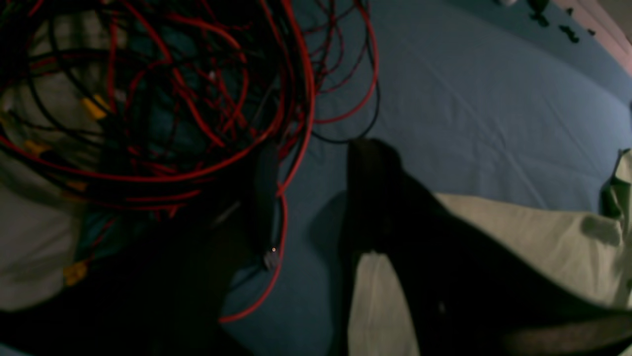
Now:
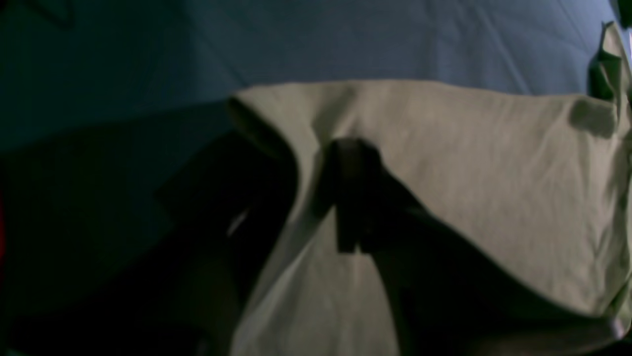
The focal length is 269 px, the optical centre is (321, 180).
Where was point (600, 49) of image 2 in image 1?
[613, 176]
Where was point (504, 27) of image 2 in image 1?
[526, 163]
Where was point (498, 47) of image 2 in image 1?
[522, 176]
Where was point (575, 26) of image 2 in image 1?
[586, 161]
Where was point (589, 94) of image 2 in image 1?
[602, 211]
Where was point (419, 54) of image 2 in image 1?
[468, 179]
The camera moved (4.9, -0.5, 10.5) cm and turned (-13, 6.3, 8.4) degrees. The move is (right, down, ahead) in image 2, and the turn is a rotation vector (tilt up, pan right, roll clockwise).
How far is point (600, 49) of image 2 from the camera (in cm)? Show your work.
Same point in image 1: (613, 176)
Lens distortion: too large to triangulate
Estimated depth ≈ 27.3 cm
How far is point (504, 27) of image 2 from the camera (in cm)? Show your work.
Same point in image 1: (526, 163)
Lens distortion: small
With the camera's turn undone = (526, 163) rotated by (13, -6.3, -8.4) degrees = (483, 76)
Parallax in y = 76 − 27 = 49 px
Pixels from centre = 76 − 180 = -104 px
Depth = (focal length × move down − pixels from centre × move ahead) ÷ parallax = (269 × (-0.5) − (-104) × 10.5) ÷ 49 = (-134.5 − (-1092)) ÷ 49 = 957.5 ÷ 49 = 19.5 cm
